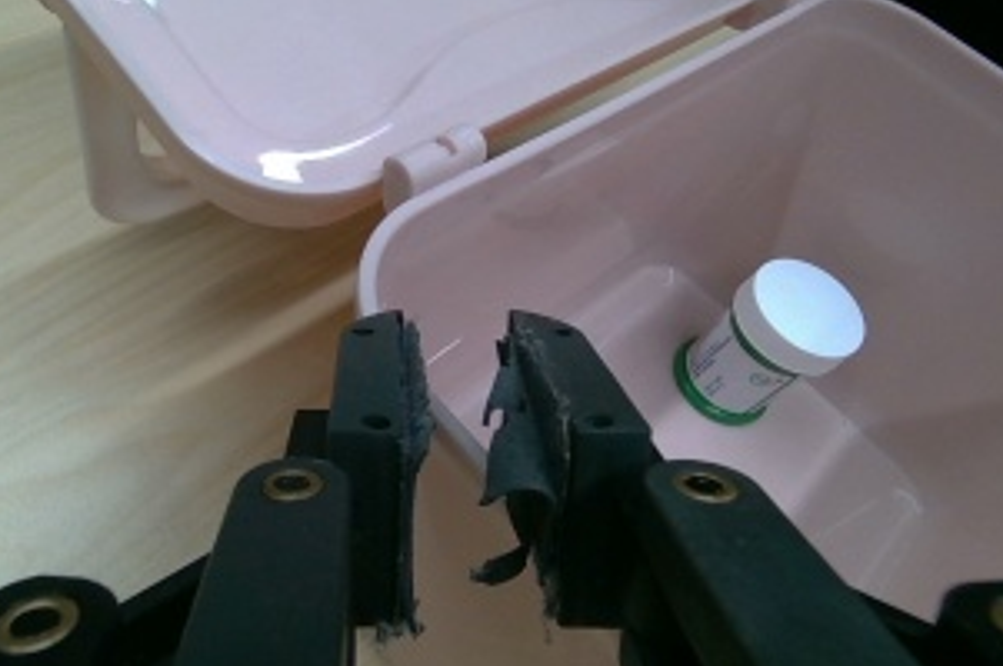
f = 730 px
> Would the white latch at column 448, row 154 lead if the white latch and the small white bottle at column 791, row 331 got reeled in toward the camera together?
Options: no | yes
yes
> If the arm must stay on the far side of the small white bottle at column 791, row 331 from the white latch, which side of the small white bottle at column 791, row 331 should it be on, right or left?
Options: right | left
right
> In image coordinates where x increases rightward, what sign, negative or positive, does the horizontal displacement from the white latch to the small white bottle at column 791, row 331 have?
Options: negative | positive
positive
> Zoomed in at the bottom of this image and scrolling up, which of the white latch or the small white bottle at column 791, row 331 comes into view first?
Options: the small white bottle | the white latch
the small white bottle
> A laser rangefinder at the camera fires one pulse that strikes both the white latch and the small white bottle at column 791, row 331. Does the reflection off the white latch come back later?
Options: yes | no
no
